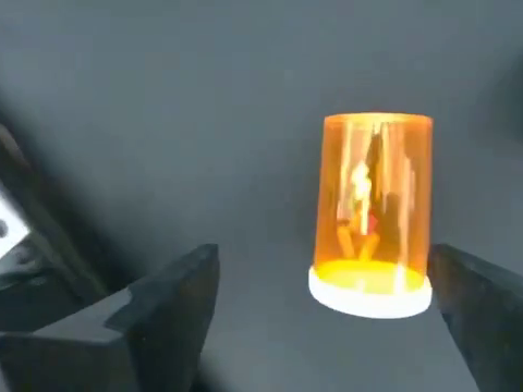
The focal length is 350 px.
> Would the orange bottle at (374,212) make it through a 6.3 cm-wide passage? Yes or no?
yes
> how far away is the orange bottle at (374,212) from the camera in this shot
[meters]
0.108 m from the camera.
